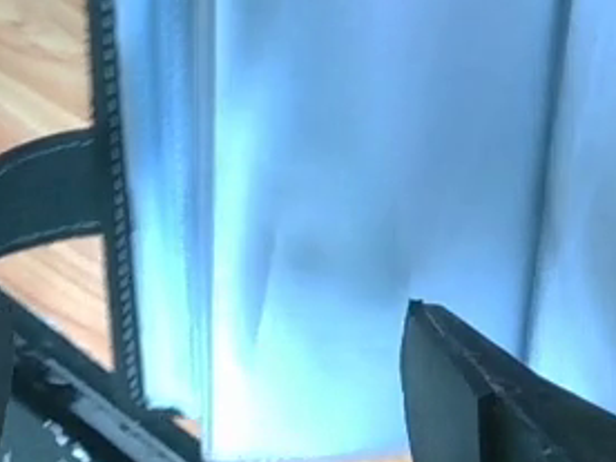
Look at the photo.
<question>From the camera, how far is the surface at (52, 264)?
A. 13.9 centimeters B. 24.9 centimeters</question>
<answer>B</answer>
<question>Tell me how far into the scene the surface at (463, 329) sits, measured from the camera.
A. 121.0 centimeters B. 57.4 centimeters C. 27.2 centimeters D. 12.9 centimeters</question>
<answer>D</answer>
<question>Which is closer to where the photo was taken from, the surface at (496, 293) or the surface at (94, 391)?
A. the surface at (496, 293) B. the surface at (94, 391)</question>
<answer>A</answer>
<question>How far is the surface at (463, 329) away from the surface at (52, 264)?
A. 36.3 centimeters B. 56.6 centimeters C. 14.9 centimeters D. 23.3 centimeters</question>
<answer>C</answer>
<question>Report the point-to-point distance between the surface at (496, 293) and the surface at (94, 391).
A. 9.9 centimeters B. 21.0 centimeters C. 30.5 centimeters D. 14.4 centimeters</question>
<answer>D</answer>
<question>Compute the depth of the surface at (251, 318) in camera coordinates.
A. 16.1 centimeters B. 24.1 centimeters C. 36.1 centimeters</question>
<answer>A</answer>
